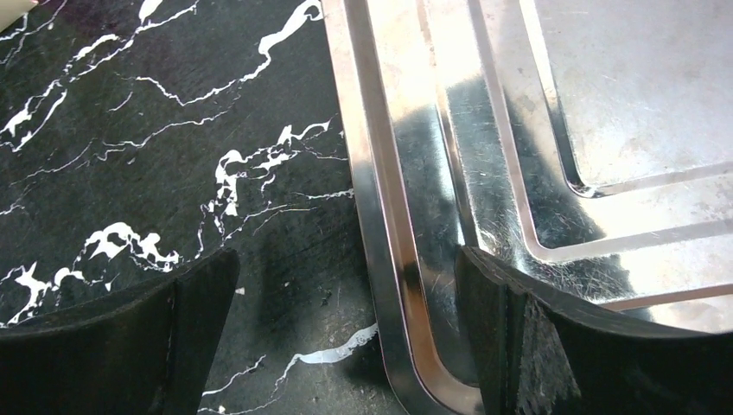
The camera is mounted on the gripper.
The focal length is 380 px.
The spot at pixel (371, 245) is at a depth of 0.16 metres.
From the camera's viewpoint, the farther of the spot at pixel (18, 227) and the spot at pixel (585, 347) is the spot at pixel (18, 227).
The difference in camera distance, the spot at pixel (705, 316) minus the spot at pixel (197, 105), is -0.05 metres.
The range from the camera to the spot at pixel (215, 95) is 0.18 metres.
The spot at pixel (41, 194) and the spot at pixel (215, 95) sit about 0.11 metres from each other.
